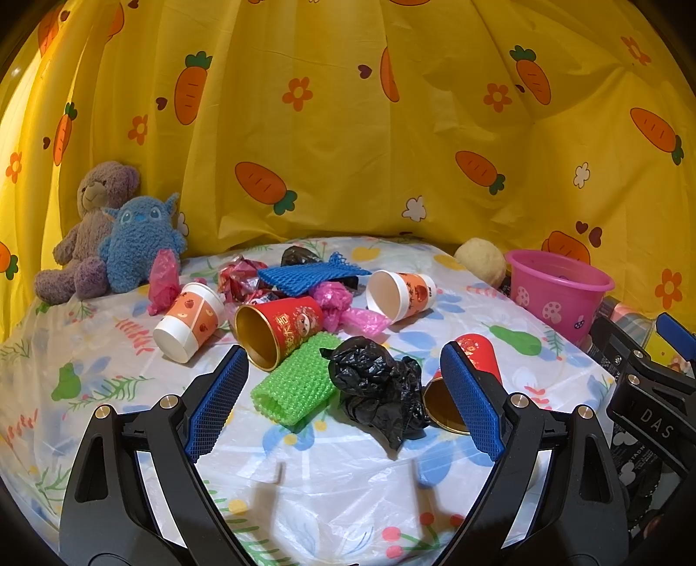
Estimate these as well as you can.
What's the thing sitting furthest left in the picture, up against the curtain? A purple-grey teddy bear
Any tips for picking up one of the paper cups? Close the jaws gently around its side so the paper doesn't get crushed.
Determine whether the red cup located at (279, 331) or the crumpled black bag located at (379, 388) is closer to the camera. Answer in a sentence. Of the red cup located at (279, 331) and the crumpled black bag located at (379, 388), the shallower in depth is the crumpled black bag.
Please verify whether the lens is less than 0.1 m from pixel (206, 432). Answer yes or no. Yes.
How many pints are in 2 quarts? 4 pints
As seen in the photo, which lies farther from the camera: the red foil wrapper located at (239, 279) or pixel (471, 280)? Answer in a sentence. For the red foil wrapper located at (239, 279) versus pixel (471, 280), the deeper object is pixel (471, 280).
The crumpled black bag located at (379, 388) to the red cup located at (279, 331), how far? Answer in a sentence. A string stretched from the crumpled black bag located at (379, 388) to the red cup located at (279, 331) would measure 0.111 m.
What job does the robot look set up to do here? Clearing litter off a covered surface
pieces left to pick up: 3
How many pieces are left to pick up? 3 pieces
